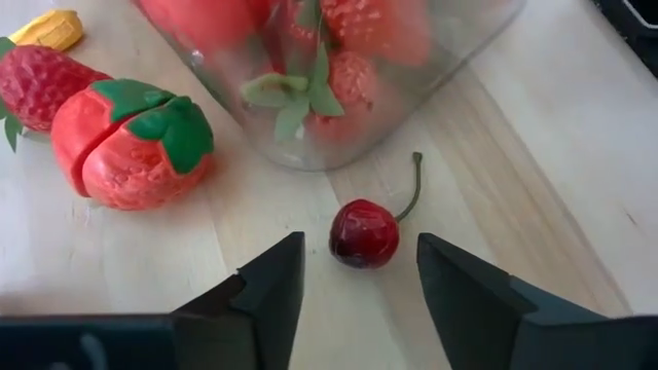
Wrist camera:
**Pushing the strawberry at (42, 76) over toward the small red cherry at (364, 235): right or left, camera view?**
Right

**If x-coordinates increased from the right edge toward the left edge, would the strawberry at (42, 76) have a higher x-coordinate than the small red cherry at (364, 235)?**
Yes

